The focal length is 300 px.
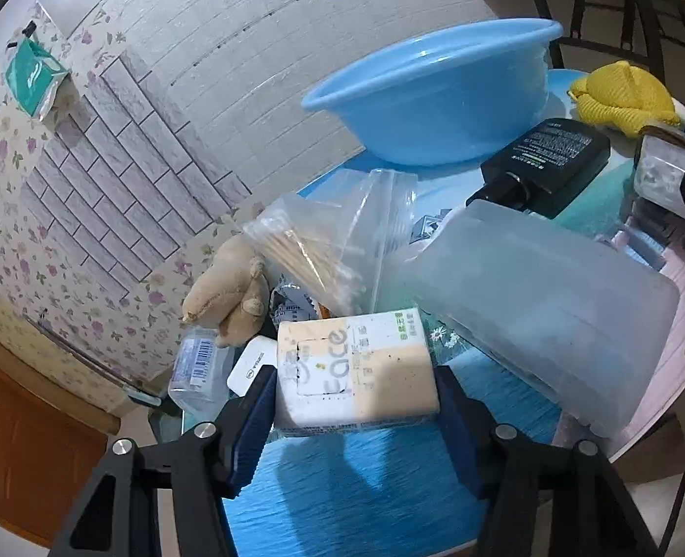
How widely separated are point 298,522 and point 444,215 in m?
0.199

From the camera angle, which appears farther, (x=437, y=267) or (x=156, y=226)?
(x=156, y=226)

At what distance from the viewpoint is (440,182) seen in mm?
217

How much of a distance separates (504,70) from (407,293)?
0.158 metres

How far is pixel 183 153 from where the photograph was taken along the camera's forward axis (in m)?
0.681

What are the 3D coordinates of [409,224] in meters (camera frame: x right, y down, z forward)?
(0.031, -0.026, 0.137)

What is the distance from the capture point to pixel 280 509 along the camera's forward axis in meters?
0.114

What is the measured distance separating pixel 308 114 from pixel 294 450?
773 millimetres

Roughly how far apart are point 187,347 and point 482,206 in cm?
19.6

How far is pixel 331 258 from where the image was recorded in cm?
14.3

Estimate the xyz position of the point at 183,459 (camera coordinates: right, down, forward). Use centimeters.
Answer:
(-4.1, 4.5, 5.9)

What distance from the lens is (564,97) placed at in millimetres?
218

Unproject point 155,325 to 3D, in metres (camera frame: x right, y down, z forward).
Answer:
(-0.734, 0.175, 1.007)

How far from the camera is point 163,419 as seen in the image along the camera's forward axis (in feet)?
3.331

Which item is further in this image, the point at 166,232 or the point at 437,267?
the point at 166,232

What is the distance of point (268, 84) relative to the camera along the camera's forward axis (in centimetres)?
62.9

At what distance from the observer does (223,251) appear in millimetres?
225

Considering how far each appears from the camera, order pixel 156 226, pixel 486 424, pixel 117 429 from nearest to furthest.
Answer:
pixel 486 424, pixel 156 226, pixel 117 429

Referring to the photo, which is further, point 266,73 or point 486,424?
point 266,73

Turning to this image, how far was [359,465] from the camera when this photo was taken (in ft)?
0.372

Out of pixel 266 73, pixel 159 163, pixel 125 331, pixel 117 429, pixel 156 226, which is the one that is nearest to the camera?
pixel 266 73

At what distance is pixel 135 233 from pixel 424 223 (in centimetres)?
91.5

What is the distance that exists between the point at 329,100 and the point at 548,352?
0.643 ft
